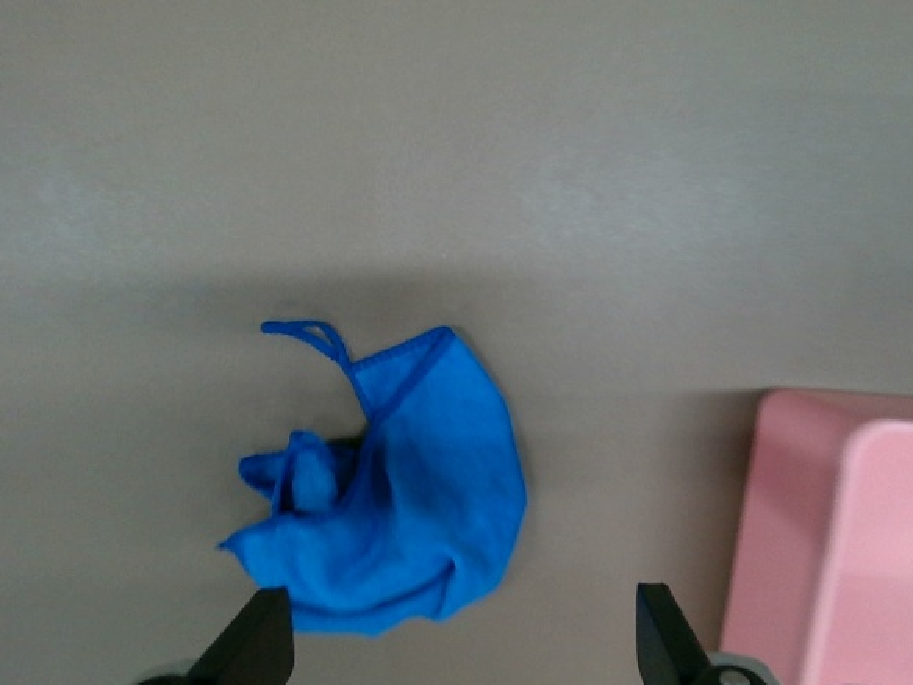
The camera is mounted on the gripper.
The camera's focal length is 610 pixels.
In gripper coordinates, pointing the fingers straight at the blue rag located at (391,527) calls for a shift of 4.2 centimetres to the left and 2.8 centimetres down.
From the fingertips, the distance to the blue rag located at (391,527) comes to 13.6 centimetres.
